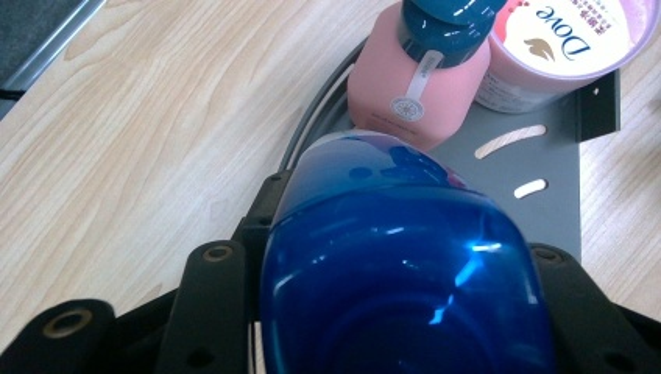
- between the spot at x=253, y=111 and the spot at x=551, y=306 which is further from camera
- the spot at x=253, y=111
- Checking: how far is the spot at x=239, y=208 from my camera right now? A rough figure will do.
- 0.27 m
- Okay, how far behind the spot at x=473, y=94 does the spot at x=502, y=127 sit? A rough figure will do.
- 0.08 m
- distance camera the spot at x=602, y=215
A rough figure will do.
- 0.25 m
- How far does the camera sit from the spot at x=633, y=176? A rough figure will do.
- 0.25 m
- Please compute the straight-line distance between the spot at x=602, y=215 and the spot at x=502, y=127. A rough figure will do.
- 0.10 m
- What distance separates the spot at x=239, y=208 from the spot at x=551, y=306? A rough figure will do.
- 0.23 m
